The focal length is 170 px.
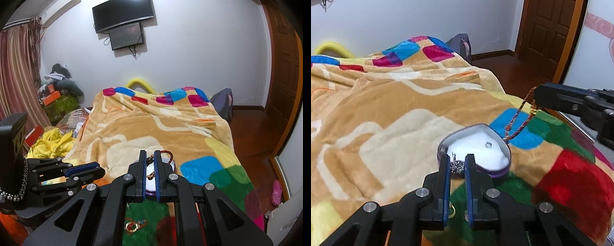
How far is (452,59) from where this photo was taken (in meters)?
0.671

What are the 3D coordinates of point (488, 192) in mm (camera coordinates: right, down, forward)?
(13, 35, 80)

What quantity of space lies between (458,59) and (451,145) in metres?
0.506

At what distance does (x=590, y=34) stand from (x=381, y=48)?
155.7 cm

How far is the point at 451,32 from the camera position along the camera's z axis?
1498 mm

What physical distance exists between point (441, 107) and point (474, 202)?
0.279m

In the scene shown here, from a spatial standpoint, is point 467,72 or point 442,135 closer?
point 442,135

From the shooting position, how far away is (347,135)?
0.846 ft

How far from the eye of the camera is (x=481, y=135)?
27.2 centimetres

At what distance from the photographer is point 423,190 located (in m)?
0.080

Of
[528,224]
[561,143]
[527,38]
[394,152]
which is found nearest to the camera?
[528,224]

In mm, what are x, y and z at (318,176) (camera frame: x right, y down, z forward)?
(-225, 87, 188)

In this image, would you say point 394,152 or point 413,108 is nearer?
point 394,152

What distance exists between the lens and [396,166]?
0.238 metres

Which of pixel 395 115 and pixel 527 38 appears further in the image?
pixel 527 38

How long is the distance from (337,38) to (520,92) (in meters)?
1.633

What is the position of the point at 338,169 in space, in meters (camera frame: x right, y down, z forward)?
(-0.188, 0.074, 0.205)

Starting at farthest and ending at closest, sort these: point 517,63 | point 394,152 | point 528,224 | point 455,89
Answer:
1. point 517,63
2. point 455,89
3. point 394,152
4. point 528,224

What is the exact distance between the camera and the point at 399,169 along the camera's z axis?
23.4 cm

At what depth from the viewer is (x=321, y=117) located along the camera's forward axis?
315mm

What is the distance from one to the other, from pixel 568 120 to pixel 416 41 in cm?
117.4

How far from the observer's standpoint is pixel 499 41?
194.3cm

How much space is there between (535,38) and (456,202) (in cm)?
206.3
